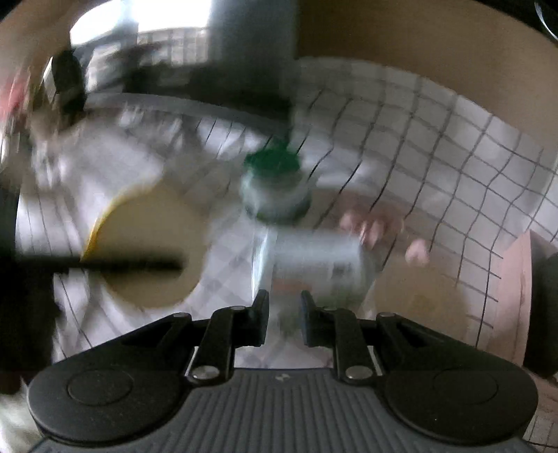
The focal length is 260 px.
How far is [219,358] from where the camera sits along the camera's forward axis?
0.203 feet

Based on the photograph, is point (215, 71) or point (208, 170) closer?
point (215, 71)

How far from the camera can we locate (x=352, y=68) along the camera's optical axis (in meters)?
0.260

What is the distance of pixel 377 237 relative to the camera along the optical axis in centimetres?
27.0

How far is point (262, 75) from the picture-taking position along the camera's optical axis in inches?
9.21

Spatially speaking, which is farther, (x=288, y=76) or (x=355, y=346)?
(x=288, y=76)

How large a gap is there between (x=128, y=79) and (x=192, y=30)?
0.230 meters

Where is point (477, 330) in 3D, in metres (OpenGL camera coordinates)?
(0.229, -0.106, -0.216)

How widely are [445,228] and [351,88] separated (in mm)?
223

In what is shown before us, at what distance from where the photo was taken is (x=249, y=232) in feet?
1.034

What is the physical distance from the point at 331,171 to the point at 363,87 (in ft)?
0.409

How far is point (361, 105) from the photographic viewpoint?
0.291 metres

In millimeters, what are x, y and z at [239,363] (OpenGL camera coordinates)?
(-40, -123, -229)

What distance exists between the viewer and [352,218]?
288 mm

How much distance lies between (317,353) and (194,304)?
14.2cm

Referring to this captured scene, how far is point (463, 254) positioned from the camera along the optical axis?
0.889 feet

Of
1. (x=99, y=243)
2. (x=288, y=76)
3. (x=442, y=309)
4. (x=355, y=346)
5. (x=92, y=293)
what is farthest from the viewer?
(x=92, y=293)

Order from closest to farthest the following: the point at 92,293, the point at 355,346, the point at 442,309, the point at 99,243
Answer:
the point at 355,346 < the point at 442,309 < the point at 99,243 < the point at 92,293

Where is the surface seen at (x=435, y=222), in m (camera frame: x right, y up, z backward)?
(0.203, 0.023, -0.288)

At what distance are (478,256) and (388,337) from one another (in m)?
0.303

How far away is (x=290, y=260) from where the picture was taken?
28.4cm

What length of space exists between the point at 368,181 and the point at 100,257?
0.310 meters
